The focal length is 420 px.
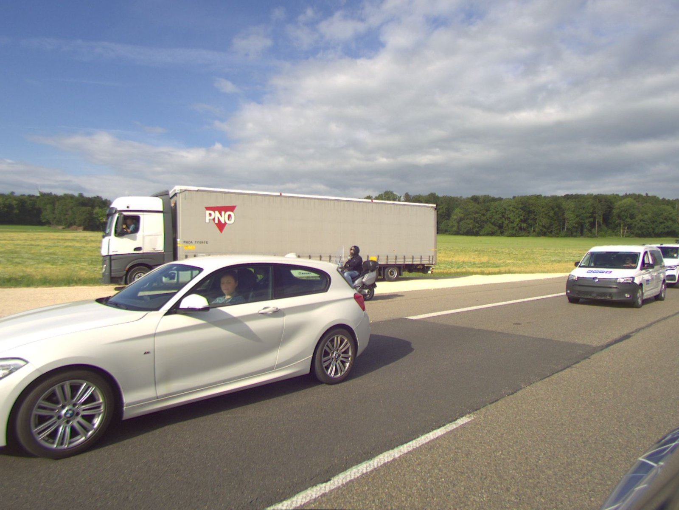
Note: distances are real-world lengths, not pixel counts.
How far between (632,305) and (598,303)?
0.80 m

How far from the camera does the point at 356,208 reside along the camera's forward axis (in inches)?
822

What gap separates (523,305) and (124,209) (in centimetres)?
1433

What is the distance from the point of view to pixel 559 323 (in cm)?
921

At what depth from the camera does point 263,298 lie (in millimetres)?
4289

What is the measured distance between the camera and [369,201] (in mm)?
21235

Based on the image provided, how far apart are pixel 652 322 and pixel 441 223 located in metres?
14.0

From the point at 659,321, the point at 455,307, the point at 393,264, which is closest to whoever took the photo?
the point at 659,321

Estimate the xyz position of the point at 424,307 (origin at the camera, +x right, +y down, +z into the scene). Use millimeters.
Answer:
(2256, 1359, 11495)

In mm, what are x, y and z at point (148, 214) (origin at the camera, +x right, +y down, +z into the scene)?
(-7596, -1538, 16270)

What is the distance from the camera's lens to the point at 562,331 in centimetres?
832

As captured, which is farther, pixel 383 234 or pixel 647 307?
pixel 383 234

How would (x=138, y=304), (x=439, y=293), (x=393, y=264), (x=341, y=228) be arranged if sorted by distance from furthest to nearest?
(x=393, y=264)
(x=341, y=228)
(x=439, y=293)
(x=138, y=304)

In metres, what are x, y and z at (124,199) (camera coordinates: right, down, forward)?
(-8.42, -2.10, 15.96)

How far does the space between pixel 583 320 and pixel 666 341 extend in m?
2.23

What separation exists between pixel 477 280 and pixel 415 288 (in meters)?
6.77

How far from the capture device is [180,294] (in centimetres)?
373

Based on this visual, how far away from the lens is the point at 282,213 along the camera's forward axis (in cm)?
1897

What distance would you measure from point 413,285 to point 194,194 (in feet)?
34.2

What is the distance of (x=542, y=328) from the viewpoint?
8524 mm

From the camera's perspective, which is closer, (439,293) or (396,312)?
(396,312)

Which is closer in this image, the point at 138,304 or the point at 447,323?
the point at 138,304

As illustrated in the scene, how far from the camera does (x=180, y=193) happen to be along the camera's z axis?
16.8 m
